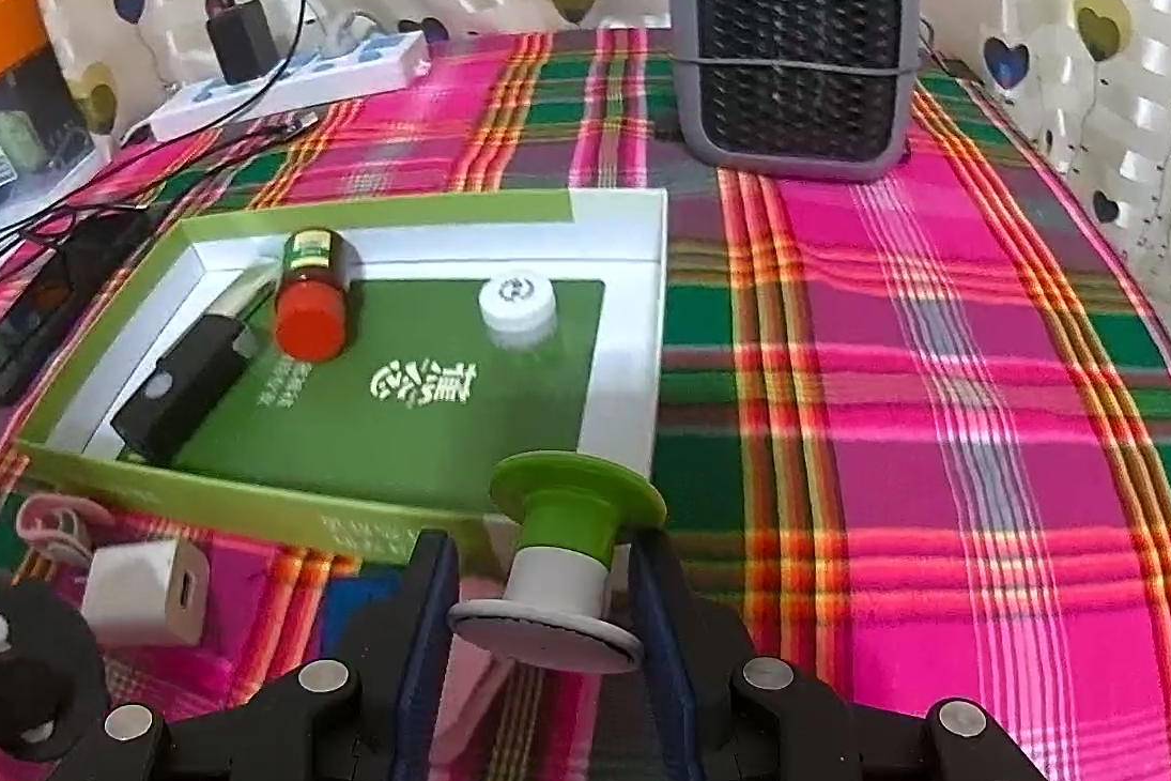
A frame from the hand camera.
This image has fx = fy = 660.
Estimate the true distance between the green box seen at (603, 233) and the white cap seen at (520, 310). A rough figure will do. Tell me briefly.
Answer:
Looks like 6 centimeters.
Which object has the greater depth, the green-topped white spool seen at (573, 504) or the grey heater seen at (794, 6)? Tell me briefly.
Answer:
The grey heater, by depth.
What's the 3D distance the grey heater seen at (794, 6) to the green-topped white spool seen at (573, 504)? A rough figure will do. Tell me briefly.
Answer:
Estimated: 24 centimeters.
Tell me if the white cap seen at (520, 310) would slide into a 1 centimeter opening without touching the sides. Return a boolean.
Answer:
false
Work out how far the white cap seen at (520, 310) is from the camera's viewpoint. A rough figure will do. Tell me briefly.
Answer:
23 centimeters.
